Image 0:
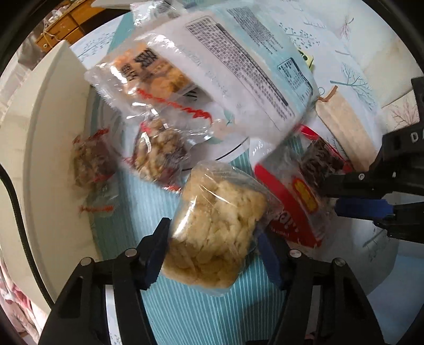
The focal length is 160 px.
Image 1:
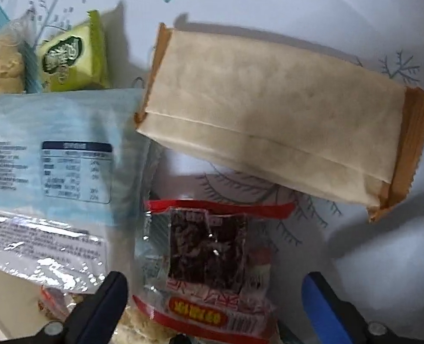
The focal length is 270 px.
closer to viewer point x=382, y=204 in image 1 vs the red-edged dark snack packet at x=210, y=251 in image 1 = point x=382, y=204 in image 1
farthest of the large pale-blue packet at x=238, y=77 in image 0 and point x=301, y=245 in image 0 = point x=301, y=245 in image 0
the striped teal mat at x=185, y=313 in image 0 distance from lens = 11.6 centimetres
